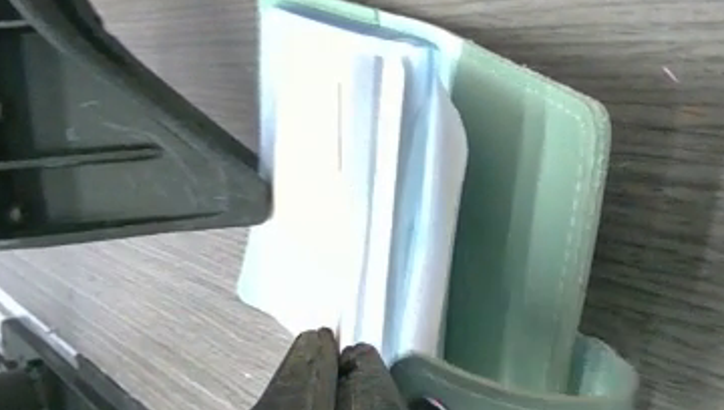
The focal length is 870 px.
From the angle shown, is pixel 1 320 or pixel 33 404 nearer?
pixel 33 404

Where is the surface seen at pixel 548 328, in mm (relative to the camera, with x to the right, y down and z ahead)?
(39, 26, 183)

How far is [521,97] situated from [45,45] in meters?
0.141

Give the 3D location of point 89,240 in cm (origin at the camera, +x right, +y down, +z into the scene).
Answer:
(-7.8, 1.0, 24.7)

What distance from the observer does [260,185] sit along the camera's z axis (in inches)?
9.99

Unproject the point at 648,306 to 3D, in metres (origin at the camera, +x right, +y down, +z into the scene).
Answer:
(0.056, 0.020, 0.170)

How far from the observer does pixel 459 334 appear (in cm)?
20.7

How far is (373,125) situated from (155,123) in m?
0.073

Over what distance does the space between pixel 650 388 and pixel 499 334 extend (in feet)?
0.120

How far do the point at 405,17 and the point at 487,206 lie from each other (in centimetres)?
5.4

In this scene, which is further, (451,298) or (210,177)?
(210,177)

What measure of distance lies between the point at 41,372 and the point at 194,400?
0.171 metres

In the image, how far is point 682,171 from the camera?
16.2 cm

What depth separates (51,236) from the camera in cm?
24.4

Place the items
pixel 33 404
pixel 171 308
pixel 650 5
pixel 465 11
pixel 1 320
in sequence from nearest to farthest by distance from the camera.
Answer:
1. pixel 650 5
2. pixel 465 11
3. pixel 171 308
4. pixel 33 404
5. pixel 1 320

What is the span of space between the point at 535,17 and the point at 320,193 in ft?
0.254

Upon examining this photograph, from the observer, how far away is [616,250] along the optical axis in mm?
175

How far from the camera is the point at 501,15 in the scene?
7.69 inches

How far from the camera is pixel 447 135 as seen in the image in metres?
0.198

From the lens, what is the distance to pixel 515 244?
0.618 ft

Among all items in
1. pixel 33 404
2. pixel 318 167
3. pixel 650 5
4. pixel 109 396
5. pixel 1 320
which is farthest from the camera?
pixel 1 320

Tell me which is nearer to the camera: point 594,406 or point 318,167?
point 594,406

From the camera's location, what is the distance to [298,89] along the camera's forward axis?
0.786 feet
